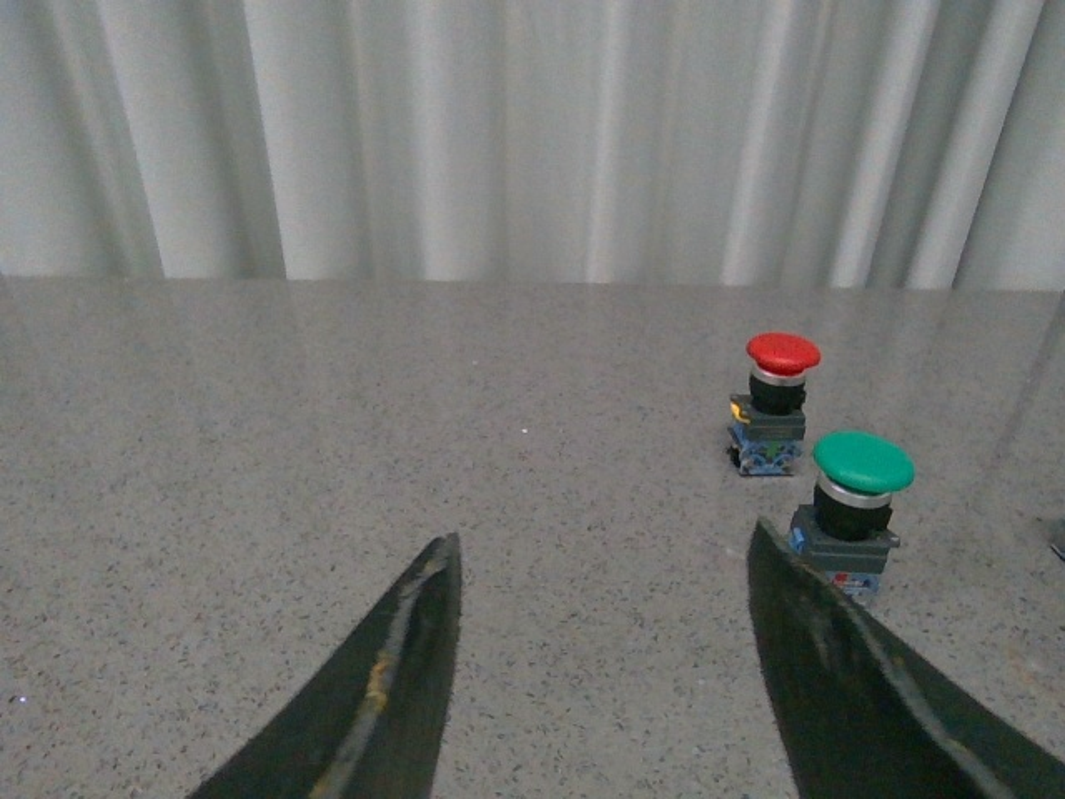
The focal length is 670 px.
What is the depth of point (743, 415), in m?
0.369
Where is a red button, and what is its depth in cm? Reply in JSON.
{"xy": [782, 353], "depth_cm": 35.0}
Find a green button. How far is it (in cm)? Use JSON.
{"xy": [859, 461], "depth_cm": 26.3}
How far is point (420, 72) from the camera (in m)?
0.584
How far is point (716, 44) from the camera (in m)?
0.586
